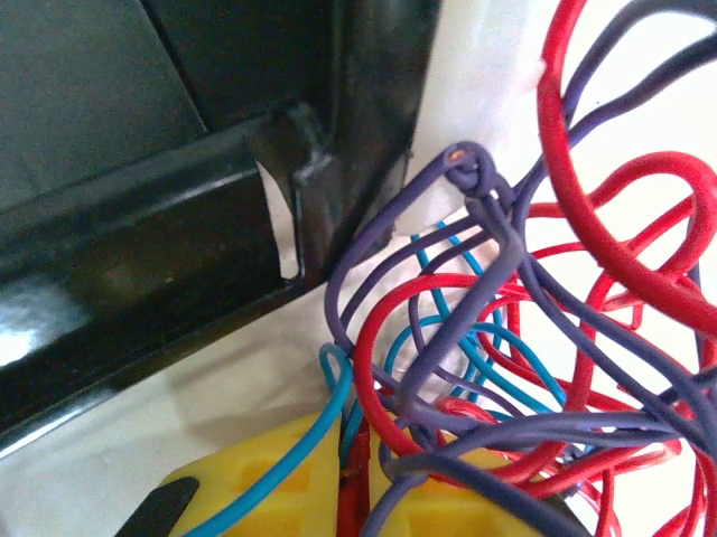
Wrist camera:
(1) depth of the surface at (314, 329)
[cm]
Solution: 9.1 centimeters
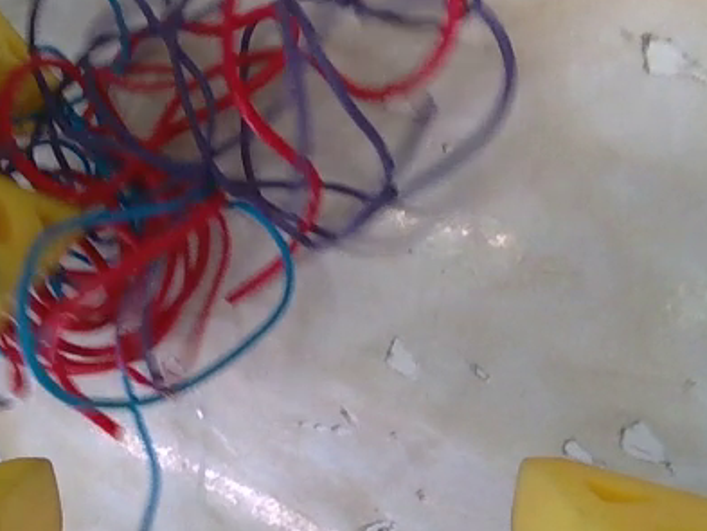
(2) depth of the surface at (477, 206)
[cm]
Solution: 14.8 centimeters
